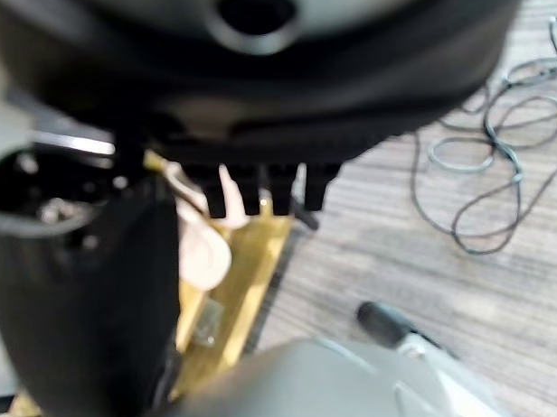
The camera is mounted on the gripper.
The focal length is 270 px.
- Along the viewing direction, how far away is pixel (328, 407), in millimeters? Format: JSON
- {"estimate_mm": 120}
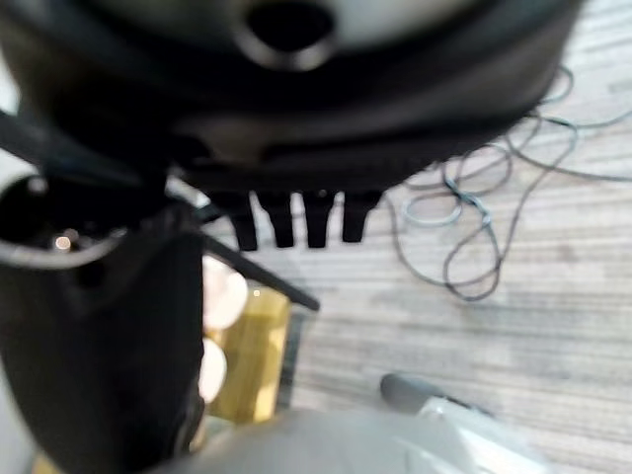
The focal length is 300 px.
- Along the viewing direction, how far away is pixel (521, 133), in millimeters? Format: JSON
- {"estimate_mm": 601}
